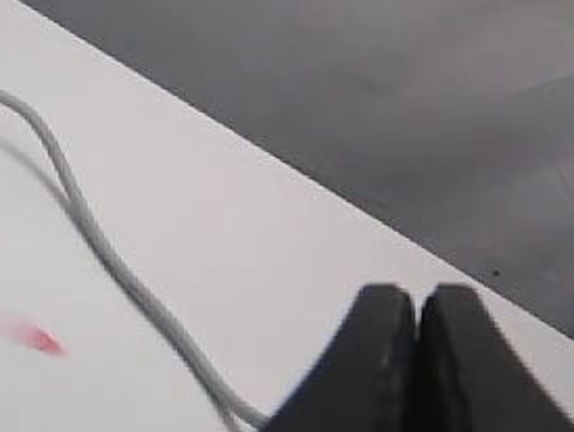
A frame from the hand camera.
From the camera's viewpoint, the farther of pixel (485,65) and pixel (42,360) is pixel (485,65).
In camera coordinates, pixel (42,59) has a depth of 694 mm.
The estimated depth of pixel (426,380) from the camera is 99 mm.
